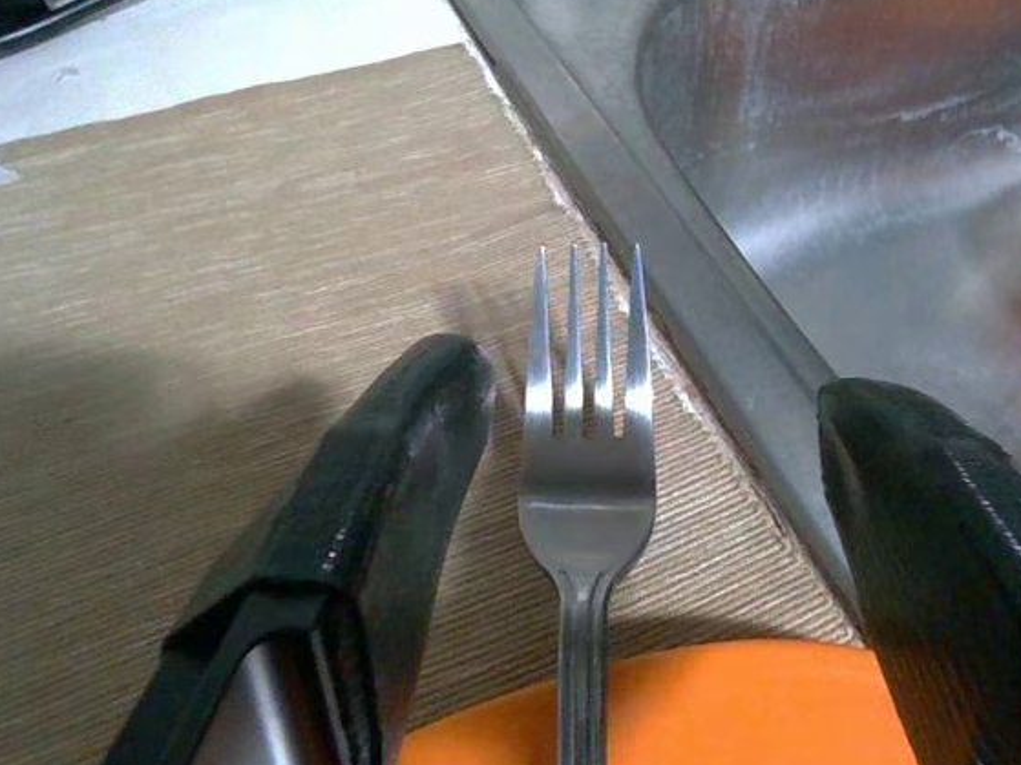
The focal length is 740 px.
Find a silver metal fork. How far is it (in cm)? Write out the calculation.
Location: (583, 448)
Endpoints: (519, 510), (654, 510)
Size in the image = 654 - 519 = 135 px
Real size ≈ 2.5 cm
Distance from the camera = focal length * real size / size in the image = 740 * 2.5 / 135 = 13.7 cm
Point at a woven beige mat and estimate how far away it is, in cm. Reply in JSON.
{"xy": [210, 227], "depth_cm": 21.0}
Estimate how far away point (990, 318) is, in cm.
41.2
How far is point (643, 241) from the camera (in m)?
0.20
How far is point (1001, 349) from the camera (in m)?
0.40
